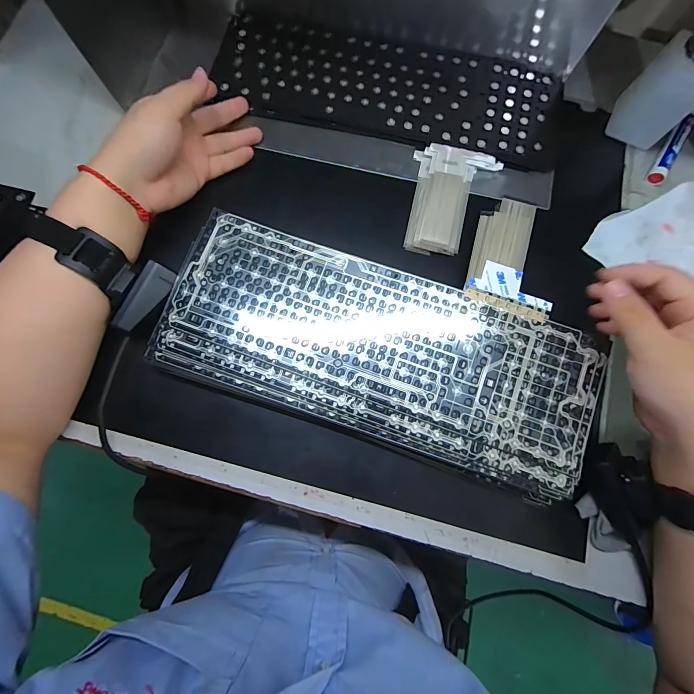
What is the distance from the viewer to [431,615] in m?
0.461

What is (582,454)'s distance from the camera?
10.83 inches

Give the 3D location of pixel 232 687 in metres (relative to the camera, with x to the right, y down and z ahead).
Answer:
(-0.066, 0.197, 0.194)

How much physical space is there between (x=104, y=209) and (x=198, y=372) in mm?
152

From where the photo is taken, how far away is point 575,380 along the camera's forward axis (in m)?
0.286

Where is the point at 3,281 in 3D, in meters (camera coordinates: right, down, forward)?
(-0.258, -0.049, 0.253)

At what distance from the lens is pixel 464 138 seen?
14.29 inches

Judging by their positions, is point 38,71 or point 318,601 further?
point 38,71

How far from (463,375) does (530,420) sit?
6.5 cm

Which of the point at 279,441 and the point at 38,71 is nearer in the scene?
the point at 279,441

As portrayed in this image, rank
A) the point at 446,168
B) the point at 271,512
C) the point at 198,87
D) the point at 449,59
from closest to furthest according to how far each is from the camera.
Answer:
1. the point at 198,87
2. the point at 446,168
3. the point at 449,59
4. the point at 271,512

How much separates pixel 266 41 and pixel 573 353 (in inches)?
18.57

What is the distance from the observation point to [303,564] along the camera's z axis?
37.0cm

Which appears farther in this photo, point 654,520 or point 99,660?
point 654,520

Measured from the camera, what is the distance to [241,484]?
11.85 inches

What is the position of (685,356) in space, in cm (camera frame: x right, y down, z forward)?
(22.7, 0.6, 22.5)

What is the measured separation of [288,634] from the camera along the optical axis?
0.843 feet

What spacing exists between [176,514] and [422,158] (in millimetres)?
595

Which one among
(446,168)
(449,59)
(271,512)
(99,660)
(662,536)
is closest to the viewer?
(99,660)

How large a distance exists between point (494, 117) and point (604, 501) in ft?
1.311

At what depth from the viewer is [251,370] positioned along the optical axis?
0.961ft

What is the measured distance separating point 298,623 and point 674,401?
0.322 m

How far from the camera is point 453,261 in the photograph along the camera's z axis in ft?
1.128
